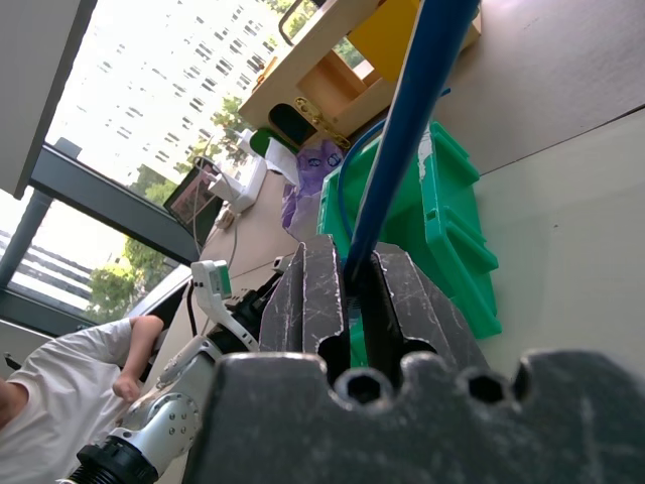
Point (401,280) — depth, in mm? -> 78 mm
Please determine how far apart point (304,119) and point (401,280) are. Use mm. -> 492 mm
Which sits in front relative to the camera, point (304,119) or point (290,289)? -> point (290,289)
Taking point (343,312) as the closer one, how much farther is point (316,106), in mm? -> 460 mm
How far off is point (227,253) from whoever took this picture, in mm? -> 768 mm
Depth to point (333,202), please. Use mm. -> 352 mm
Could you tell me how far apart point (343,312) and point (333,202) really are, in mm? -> 287 mm
